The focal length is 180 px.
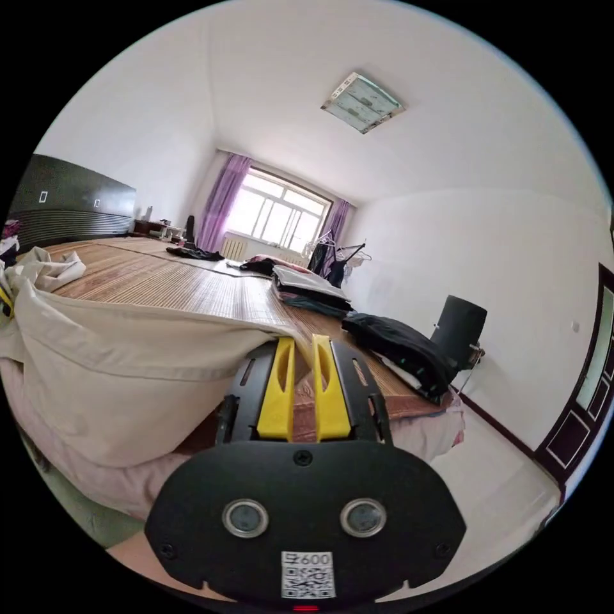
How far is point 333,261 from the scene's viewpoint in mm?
3693

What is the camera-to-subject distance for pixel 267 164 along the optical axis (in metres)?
4.137

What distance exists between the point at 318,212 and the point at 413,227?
3.149 meters

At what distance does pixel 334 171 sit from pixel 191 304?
16.217 feet

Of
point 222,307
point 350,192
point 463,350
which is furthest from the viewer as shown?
point 350,192

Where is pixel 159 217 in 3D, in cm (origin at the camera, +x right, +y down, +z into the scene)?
(-278.6, -187.2, 248.6)

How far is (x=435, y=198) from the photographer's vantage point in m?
2.757

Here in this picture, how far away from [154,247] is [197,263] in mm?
606

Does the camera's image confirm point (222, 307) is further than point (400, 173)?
No

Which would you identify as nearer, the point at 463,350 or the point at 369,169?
the point at 463,350

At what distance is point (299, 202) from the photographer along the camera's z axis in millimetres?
5041

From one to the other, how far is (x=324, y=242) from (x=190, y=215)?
3708 mm

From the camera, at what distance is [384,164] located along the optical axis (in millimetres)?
2766

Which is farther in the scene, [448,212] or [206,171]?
[206,171]

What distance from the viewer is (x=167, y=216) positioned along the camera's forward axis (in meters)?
2.774

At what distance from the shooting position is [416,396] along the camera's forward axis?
0.440m

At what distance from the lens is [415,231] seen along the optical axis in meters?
3.253

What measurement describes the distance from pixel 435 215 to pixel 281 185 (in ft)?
14.082

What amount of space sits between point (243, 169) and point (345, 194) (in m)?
3.108

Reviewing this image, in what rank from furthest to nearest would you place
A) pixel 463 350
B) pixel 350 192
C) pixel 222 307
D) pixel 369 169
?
pixel 350 192 → pixel 369 169 → pixel 463 350 → pixel 222 307

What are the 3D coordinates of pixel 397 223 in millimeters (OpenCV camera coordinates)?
(2224, -2210, 3730)

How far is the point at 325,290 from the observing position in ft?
3.606

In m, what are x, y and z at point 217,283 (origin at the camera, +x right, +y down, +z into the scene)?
(-0.508, -0.184, 0.973)
